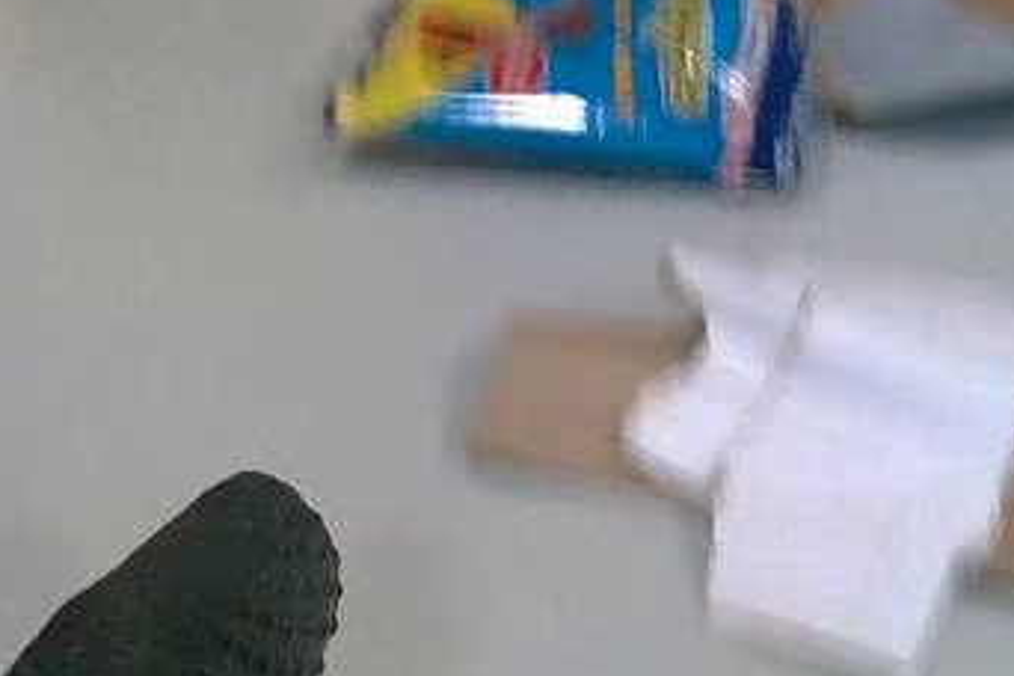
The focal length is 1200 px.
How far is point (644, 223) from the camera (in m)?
0.350
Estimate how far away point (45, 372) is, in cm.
29.0
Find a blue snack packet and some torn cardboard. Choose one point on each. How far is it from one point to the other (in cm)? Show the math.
Blue snack packet: at (656, 63), depth ≈ 36.0 cm
Torn cardboard: at (570, 369), depth ≈ 28.4 cm
Offset across the image ≈ 10.0 cm
Depth offset = 36.0 - 28.4 = 7.6 cm
Straight-line distance = √(offset across the image² + depth offset²) = √(10.0² + 7.6²) = 12.6 cm
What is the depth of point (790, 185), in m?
0.367
